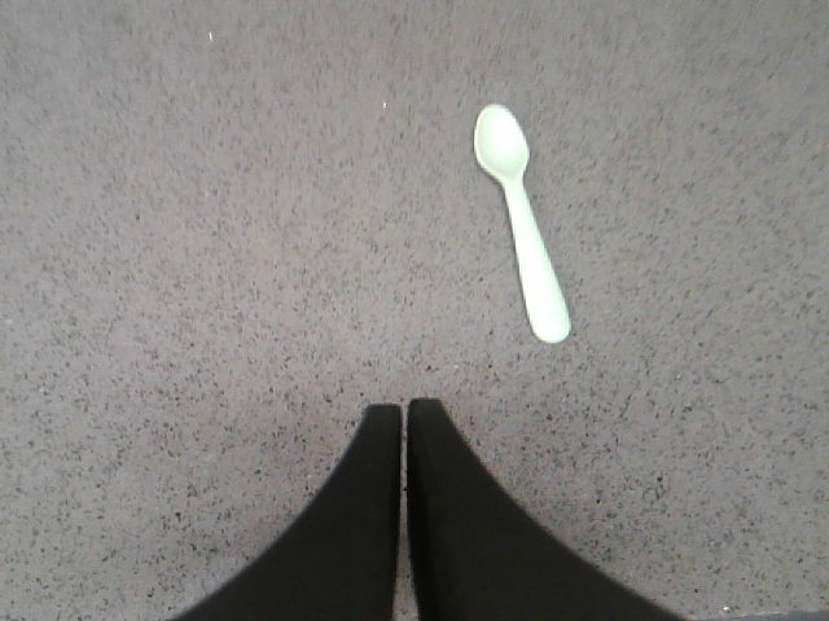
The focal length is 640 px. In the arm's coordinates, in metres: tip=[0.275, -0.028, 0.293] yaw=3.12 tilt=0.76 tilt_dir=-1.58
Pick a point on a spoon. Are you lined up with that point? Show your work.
Spoon: at (520, 220)
Going straight down, the gripper lands at: (397, 503)
Error right in the image ≈ 0.072 m
Error up in the image ≈ 0.157 m
Image right, in the arm's axes = (cos(yaw), sin(yaw)) = (cos(3.12), sin(3.12)) = (-1.000, 0.022)
Image up, in the arm's axes = (-sin(yaw), cos(yaw)) = (-0.022, -1.000)
Move = error right × image right + error up × image up = 0.072 × (-1.000, 0.022) + 0.157 × (-0.022, -1.000) = (-0.075, -0.155) m
Target = tip + move = (0.275, -0.028) + (-0.075, -0.155) = (0.200, -0.183) m
Distance to move = √((-0.075)² + (-0.155)²) = 0.172 m
Lined up (within 0.02 m)? 0.172 ≥ 0.02, so no
